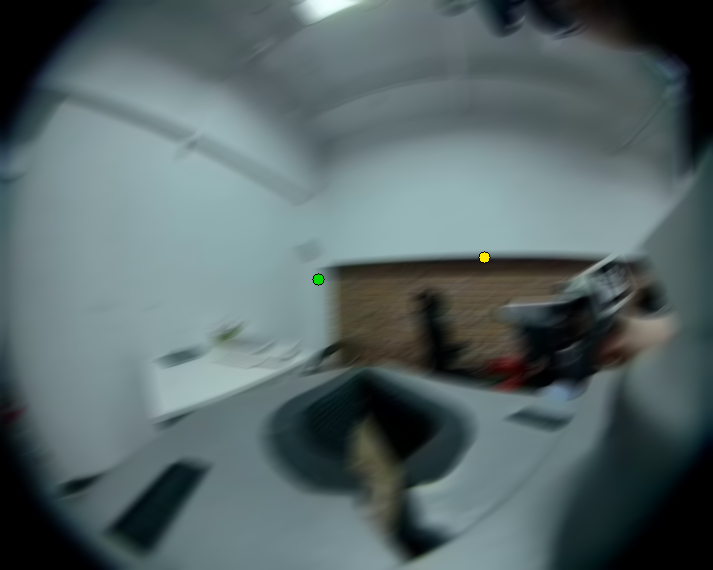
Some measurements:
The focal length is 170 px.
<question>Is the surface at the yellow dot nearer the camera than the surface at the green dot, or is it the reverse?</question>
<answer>the surface at the yellow dot</answer>
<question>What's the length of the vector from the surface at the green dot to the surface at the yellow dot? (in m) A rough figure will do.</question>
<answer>~1.7 meters</answer>
